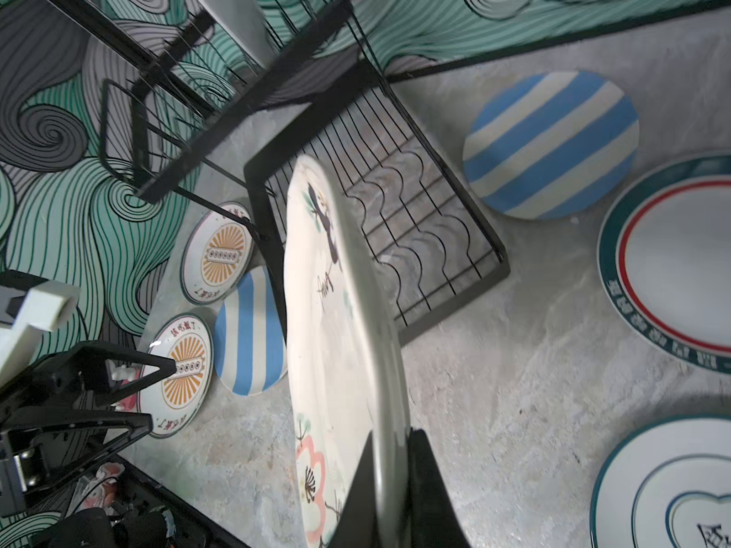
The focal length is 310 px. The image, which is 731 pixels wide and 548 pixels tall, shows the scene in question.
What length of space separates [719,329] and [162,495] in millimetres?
769

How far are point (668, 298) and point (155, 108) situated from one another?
982 mm

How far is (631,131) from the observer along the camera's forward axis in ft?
1.059

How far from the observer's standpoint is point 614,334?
292 millimetres

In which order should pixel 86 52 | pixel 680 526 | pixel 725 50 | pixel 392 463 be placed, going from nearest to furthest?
pixel 392 463 < pixel 680 526 < pixel 725 50 < pixel 86 52

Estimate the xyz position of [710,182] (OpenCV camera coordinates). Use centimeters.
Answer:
(34.6, -8.7, 27.4)

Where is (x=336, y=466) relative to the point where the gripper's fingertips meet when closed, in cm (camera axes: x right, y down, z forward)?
(-2.2, 3.8, 5.7)

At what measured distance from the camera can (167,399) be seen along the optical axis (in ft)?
1.969

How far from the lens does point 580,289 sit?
1.040 feet

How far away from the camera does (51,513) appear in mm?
619

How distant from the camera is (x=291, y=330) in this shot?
21.7cm

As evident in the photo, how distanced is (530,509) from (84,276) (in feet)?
2.756

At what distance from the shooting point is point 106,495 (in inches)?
22.81

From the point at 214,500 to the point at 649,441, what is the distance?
0.561 metres

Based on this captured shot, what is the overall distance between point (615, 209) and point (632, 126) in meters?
0.107

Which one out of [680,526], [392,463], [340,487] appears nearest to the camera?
[392,463]

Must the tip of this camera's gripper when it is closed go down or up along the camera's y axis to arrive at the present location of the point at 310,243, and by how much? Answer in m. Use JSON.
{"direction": "up", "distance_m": 0.066}

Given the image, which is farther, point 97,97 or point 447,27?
point 97,97

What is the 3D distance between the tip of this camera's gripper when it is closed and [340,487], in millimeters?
73

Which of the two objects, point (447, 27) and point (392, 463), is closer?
point (392, 463)

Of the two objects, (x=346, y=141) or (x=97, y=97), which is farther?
(x=97, y=97)

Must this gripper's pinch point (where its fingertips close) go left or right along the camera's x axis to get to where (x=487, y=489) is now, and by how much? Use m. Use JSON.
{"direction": "right", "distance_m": 0.120}

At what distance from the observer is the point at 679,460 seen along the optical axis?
0.808 ft

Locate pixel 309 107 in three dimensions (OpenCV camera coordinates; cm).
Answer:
(-9.1, -26.3, 52.5)

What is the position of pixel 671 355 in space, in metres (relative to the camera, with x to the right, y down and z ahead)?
(0.279, 0.070, 0.254)

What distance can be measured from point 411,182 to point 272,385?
350mm

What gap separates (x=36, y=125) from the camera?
60.4 centimetres
